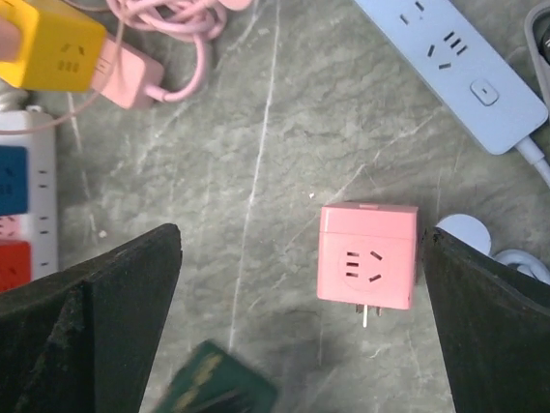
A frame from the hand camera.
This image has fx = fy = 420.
Q1. Suppose a pointer is wrongly resting on the yellow cube adapter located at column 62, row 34 instead of the pink plug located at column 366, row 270. To fix it, should it slide left or right in the picture? Answer in JSON.
A1. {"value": "right"}

Q2. Measuring how far the yellow cube adapter is from the pink plug, with the tape's end hooked on the pink plug, which way does the tape run across the photo: left or right? Answer in JSON.
A2. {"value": "left"}

